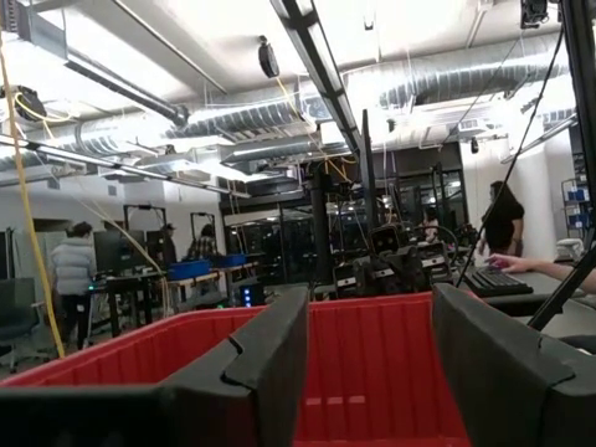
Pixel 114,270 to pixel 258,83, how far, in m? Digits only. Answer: 2.38
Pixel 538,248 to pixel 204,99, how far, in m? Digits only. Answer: 4.56
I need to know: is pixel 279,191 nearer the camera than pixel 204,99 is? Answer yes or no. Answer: No
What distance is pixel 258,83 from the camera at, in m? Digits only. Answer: 4.23
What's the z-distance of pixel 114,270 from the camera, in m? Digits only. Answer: 4.13
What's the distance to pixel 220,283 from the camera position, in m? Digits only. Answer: 5.24
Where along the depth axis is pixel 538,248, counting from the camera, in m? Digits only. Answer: 5.08
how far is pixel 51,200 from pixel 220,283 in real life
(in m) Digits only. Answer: 2.56
